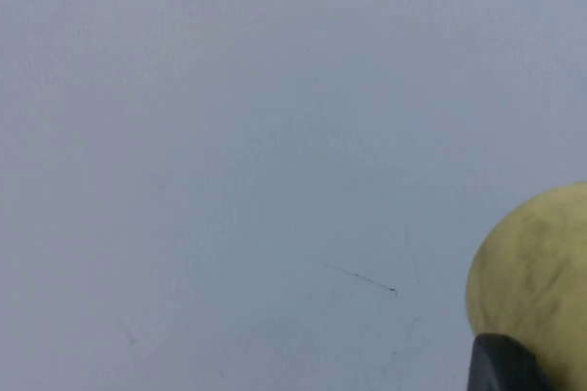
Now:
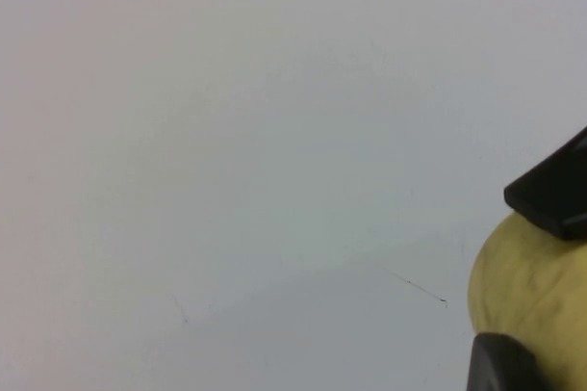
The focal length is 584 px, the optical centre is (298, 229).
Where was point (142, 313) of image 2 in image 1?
[86, 339]
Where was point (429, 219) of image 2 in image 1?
[368, 212]
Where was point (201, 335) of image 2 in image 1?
[151, 355]
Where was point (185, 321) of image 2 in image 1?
[132, 342]
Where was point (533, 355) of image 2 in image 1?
on the gripper
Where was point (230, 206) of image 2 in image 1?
[166, 221]
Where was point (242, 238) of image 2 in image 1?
[183, 251]
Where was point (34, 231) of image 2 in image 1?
out of view
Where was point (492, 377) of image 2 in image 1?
on the gripper
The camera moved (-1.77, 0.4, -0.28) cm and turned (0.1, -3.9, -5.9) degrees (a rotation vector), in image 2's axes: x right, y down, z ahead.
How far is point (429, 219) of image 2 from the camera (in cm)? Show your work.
Match in image 1: (368, 212)
Lens distortion: small
Without the rotation = (368, 212) rotated by (-0.1, 3.9, 5.9) degrees = (410, 222)
Parallax in x = 410 - 429 = -19 px
Pixels from centre = 410 - 298 = 112 px
Depth = (focal length * move right - pixels from centre * move ahead) / parallax = (584 * (-1.77) - 112 * (-0.28)) / (-19) = (-1033.68 - (-31.36)) / (-19) = -1002.32 / (-19) = 52.8 cm
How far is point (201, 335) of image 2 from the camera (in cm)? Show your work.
Match in image 1: (151, 355)
Lens distortion: small
Without the rotation = (151, 355) rotated by (-0.1, 3.9, 5.9) degrees = (181, 341)
Parallax in x = 181 - 201 = -20 px
Pixels from centre = 181 - 298 = -117 px
Depth = (focal length * move right - pixels from centre * move ahead) / parallax = (584 * (-1.77) - (-117) * (-0.28)) / (-20) = (-1033.68 - 32.76) / (-20) = -1066.44 / (-20) = 53.3 cm
